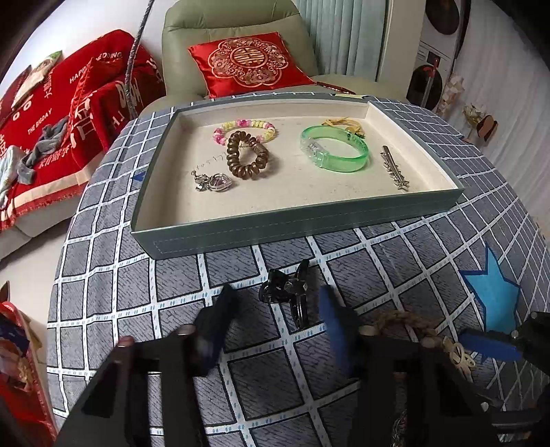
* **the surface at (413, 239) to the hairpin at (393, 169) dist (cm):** 8.5
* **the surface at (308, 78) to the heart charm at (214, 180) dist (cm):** 78.6
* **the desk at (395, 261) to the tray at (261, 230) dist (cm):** 10.1
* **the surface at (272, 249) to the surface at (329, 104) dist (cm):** 24.5
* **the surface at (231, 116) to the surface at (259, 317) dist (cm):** 25.5
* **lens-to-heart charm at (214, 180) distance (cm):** 17.4
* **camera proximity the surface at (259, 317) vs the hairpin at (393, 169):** surface at (259, 317)
